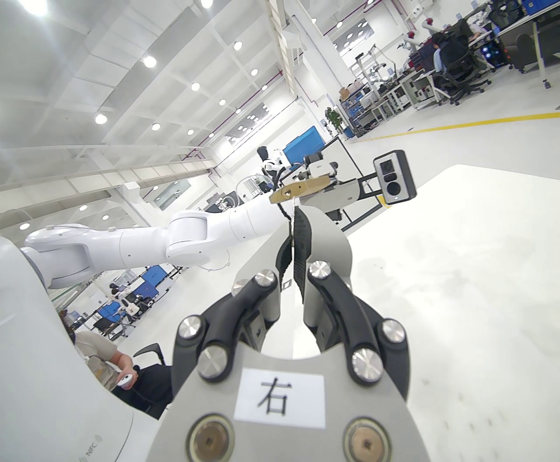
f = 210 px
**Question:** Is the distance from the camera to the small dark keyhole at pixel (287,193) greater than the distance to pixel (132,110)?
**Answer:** No.

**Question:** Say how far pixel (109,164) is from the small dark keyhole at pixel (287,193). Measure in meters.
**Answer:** About 5.785 meters.

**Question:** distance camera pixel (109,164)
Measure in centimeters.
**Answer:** About 436.5 centimeters.

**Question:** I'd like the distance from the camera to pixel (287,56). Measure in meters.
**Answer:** About 5.377 meters.

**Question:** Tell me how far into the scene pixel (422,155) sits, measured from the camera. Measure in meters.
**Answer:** About 2.791 meters.

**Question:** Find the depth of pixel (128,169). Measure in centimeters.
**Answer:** About 490.1 centimeters.

